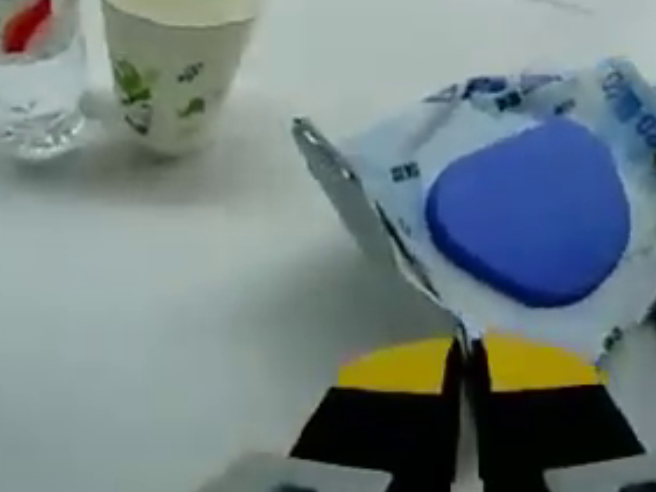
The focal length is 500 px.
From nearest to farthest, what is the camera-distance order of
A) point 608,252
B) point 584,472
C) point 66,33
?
point 584,472 < point 66,33 < point 608,252

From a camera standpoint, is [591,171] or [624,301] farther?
[591,171]

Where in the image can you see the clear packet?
[510,206]

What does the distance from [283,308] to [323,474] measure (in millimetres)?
138

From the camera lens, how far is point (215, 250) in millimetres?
212

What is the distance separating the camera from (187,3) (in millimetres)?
193

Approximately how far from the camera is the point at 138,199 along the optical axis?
0.215 metres

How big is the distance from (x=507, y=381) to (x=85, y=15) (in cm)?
30.3

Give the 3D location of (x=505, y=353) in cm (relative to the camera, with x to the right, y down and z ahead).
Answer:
(3.6, 2.4, 9.9)

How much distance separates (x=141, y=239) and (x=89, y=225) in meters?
0.025

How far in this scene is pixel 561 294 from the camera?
17.0cm

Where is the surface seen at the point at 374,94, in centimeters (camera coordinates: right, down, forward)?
(2.7, -9.1, 28.8)

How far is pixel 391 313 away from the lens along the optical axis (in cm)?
21.5

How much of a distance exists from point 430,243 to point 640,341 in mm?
154

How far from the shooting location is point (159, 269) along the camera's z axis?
0.202 metres

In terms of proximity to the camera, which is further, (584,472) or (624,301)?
(624,301)

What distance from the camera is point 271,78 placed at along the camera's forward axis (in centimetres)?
27.4

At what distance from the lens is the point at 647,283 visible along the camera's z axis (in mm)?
184
